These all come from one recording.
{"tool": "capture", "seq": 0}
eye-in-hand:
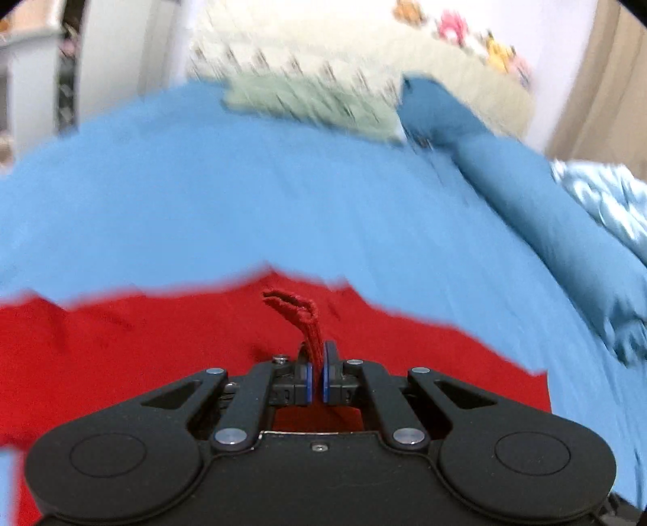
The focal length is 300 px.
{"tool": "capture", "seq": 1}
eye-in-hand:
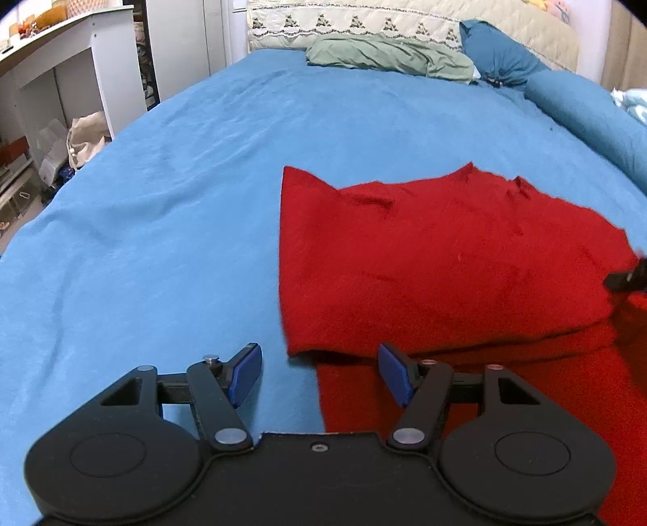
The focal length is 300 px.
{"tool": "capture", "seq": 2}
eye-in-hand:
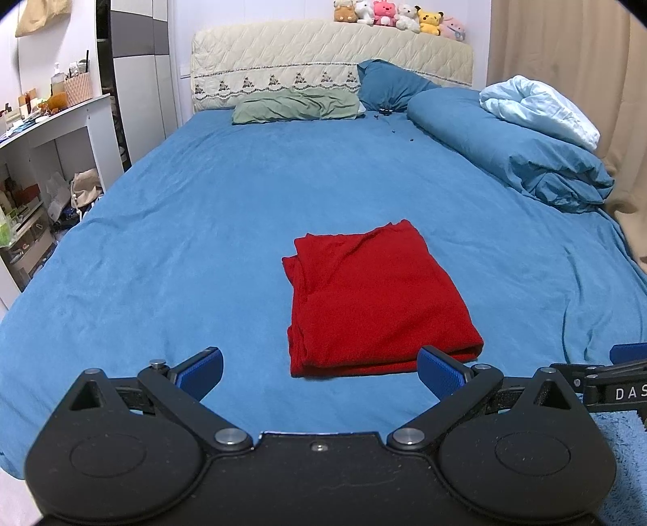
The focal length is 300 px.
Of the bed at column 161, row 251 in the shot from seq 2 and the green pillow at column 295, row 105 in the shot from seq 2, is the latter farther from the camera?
Yes.

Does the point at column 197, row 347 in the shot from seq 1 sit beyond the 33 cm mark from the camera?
No.

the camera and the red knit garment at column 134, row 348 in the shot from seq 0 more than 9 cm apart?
Yes.

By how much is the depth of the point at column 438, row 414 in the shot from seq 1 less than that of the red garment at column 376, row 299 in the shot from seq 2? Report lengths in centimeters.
26.4 cm.

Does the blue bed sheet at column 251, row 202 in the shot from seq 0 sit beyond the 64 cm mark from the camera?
No.

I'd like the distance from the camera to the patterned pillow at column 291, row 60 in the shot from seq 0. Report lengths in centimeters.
104.4 cm.

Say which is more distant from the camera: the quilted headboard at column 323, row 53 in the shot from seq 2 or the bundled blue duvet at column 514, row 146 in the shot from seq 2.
The quilted headboard.

